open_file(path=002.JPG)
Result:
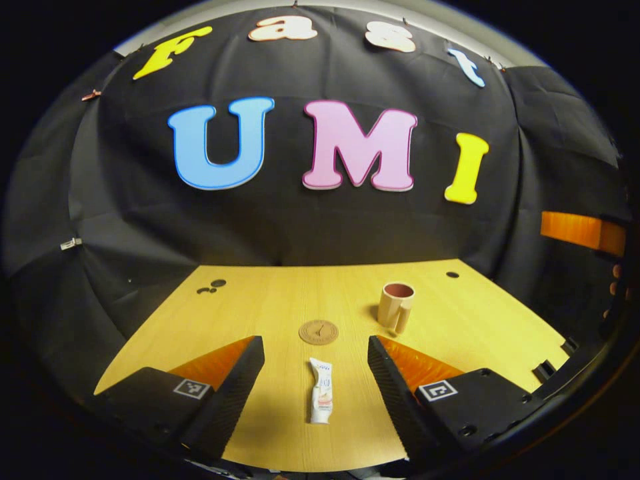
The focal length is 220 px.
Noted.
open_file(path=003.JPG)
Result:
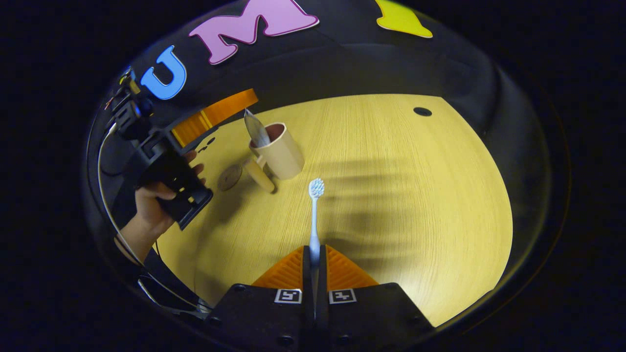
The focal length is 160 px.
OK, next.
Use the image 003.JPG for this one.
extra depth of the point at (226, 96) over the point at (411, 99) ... 0.096 m.
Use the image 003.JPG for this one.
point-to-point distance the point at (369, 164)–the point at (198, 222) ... 0.451 m.
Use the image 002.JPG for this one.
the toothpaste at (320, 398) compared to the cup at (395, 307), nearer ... The toothpaste.
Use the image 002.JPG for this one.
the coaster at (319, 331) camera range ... 0.437 m.
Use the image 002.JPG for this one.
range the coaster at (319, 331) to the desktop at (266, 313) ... 0.146 m.
